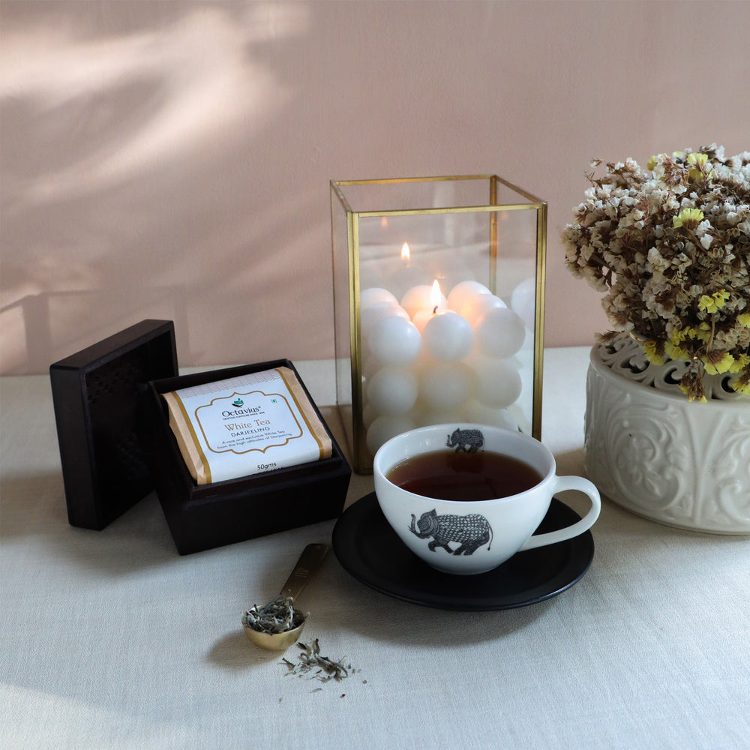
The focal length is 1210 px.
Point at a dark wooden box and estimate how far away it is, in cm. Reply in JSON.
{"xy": [151, 453], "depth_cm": 77.5}
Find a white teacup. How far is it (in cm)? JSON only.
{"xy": [475, 519], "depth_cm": 64.4}
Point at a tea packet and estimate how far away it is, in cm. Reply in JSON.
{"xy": [246, 425], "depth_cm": 73.7}
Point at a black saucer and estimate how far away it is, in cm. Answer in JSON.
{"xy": [447, 589], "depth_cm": 66.4}
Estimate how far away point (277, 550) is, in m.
0.730
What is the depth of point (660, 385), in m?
0.729
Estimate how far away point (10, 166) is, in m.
1.030
